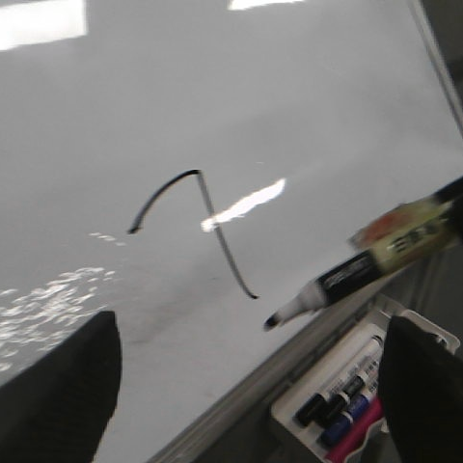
> Please estimate the fingertips' distance from the marker at (334, 385). A rough figure will do. Say it as you would aloud.
Four hundred twenty-four millimetres.
